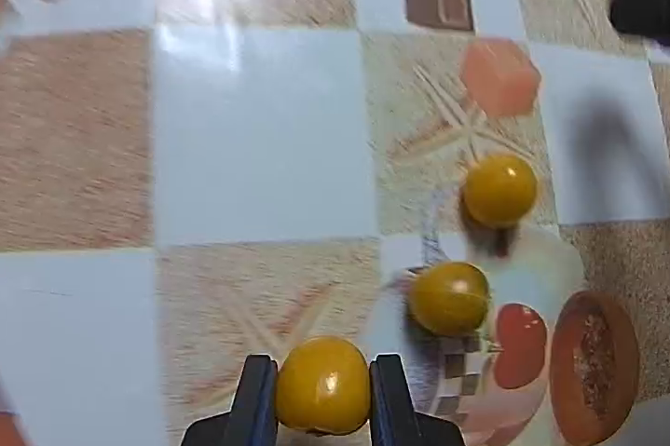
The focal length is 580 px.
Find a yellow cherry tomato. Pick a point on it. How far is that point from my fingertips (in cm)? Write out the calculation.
Where the fingertips would meet: pixel (323, 373), depth: about 13.1 cm
Yellow cherry tomato: pixel (321, 385), depth: about 11.4 cm
Forward = object depth - fingertip depth = 11.4 - 13.1 = -1.7 cm
Right of the fingertips: about 0.0 cm
Down from the fingertips: about -0.2 cm
Straight-line distance = sqrt(forward^2 + right^2 + down^2) = sqrt((-1.7)^2 + 0.0^2 + (-0.2)^2) = 1.7 cm
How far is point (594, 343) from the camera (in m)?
0.18
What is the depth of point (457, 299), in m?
0.15
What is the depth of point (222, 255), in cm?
15.6
